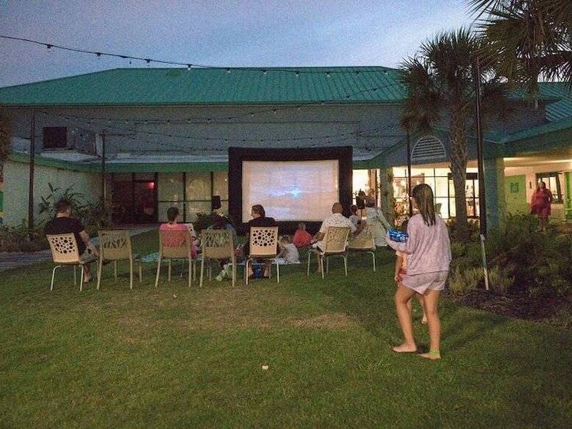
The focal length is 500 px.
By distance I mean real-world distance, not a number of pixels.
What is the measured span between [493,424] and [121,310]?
4453mm

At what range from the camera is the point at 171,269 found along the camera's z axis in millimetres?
9618

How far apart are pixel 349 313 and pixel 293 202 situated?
8911 millimetres

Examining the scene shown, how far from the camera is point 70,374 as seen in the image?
379 cm

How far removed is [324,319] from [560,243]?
3702 mm

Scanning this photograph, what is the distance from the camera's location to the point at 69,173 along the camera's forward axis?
20.2 m

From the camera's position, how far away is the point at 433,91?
11.7 metres

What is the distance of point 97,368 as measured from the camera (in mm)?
3919

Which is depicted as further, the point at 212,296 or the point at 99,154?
the point at 99,154

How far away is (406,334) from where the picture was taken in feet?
13.4

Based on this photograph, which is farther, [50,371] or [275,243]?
[275,243]

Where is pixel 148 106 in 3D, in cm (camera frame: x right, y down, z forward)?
(-650, -514, 2401)

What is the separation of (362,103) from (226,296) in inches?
734

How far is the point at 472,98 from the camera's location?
11.4 meters

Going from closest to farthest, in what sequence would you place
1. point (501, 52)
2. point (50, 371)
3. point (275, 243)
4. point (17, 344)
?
point (50, 371)
point (17, 344)
point (501, 52)
point (275, 243)

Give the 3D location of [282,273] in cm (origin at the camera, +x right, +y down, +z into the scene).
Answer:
(-7, 104, 884)

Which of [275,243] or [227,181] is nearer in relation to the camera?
[275,243]

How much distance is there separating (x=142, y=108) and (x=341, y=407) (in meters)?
23.4

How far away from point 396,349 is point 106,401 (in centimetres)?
224

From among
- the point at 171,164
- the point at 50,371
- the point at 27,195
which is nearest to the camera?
the point at 50,371

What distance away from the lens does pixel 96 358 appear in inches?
163

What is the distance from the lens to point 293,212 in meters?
14.4

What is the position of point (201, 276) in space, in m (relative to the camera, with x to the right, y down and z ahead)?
(-1.27, 0.93, 7.63)
